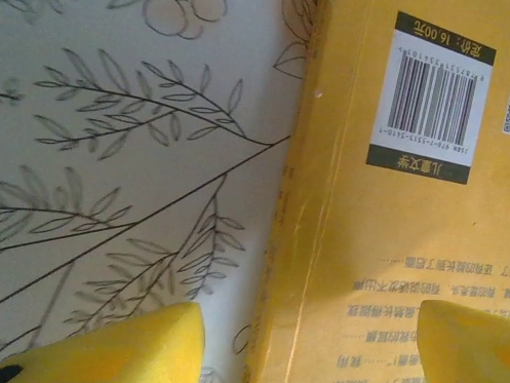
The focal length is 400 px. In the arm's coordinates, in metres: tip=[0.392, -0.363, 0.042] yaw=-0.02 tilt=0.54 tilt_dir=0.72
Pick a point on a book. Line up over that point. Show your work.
Book: at (455, 235)
Spot straight below the gripper: (303, 311)
Gap right in the picture ≈ 0.047 m
Gap up in the picture ≈ 0.013 m
Picture right, in the arm's axes = (cos(yaw), sin(yaw)) = (cos(-0.02), sin(-0.02)) = (1.000, -0.020)
Picture up, in the arm's axes = (-sin(yaw), cos(yaw)) = (0.020, 1.000)
Move = gap right · picture right + gap up · picture up = 0.047 · (1.000, -0.020) + 0.013 · (0.020, 1.000) = (0.047, 0.012) m
New position = tip + move = (0.392, -0.363) + (0.047, 0.012) = (0.439, -0.351) m
Distance to move = √(0.047² + 0.012²) = 0.049 m
Lined up to begin with (within 0.02 m)? 0.049 ≥ 0.02, so no
